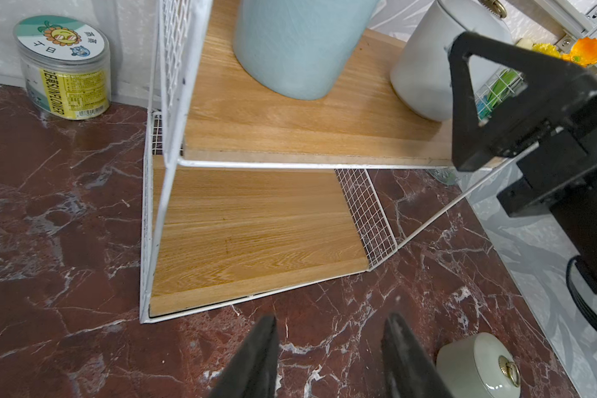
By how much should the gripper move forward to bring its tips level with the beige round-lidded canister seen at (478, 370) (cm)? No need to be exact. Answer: ~15 cm
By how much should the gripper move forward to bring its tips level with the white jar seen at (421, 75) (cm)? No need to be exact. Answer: ~19 cm
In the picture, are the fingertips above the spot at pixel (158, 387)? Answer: yes
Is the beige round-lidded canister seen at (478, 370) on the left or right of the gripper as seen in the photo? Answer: right
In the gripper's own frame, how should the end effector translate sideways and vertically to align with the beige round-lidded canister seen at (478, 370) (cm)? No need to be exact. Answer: right: 18 cm, down: 28 cm
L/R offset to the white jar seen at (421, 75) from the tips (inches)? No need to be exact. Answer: right: 3 in
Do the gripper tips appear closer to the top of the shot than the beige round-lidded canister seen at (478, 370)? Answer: yes
